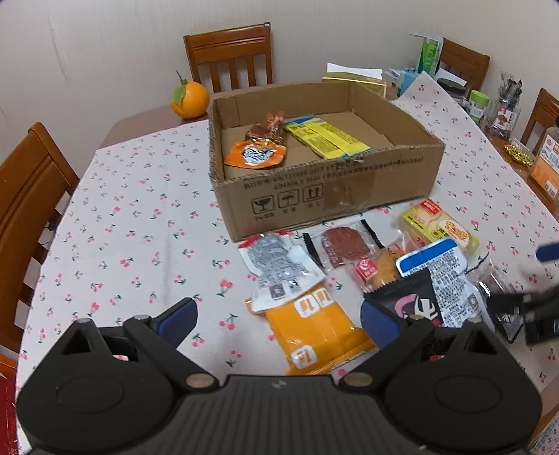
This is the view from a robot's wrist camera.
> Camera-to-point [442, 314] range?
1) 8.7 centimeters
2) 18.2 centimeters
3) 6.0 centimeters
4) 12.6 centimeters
2)
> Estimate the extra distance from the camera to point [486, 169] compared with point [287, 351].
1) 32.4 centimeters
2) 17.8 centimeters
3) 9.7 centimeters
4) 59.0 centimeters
2)
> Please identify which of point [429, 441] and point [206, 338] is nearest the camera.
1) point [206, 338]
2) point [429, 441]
2)
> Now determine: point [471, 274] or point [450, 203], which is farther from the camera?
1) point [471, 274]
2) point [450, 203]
2)
